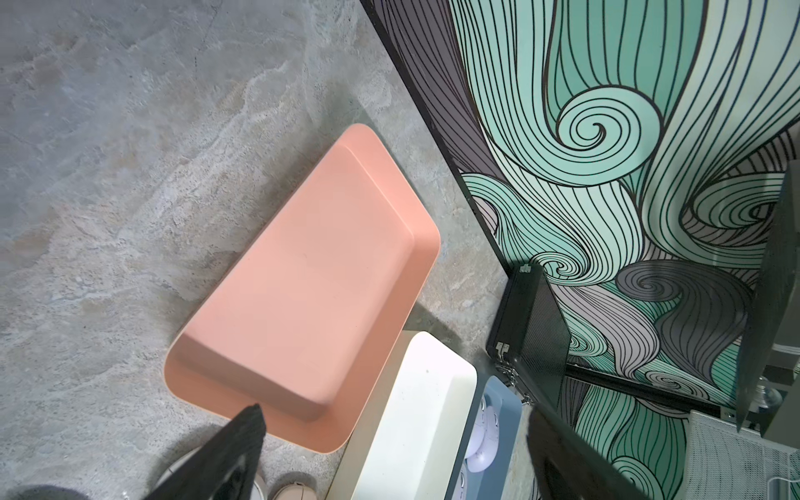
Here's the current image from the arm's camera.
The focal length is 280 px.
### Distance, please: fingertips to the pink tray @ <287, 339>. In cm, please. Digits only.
21.5

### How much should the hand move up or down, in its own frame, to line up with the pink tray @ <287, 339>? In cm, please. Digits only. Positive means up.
-10.9

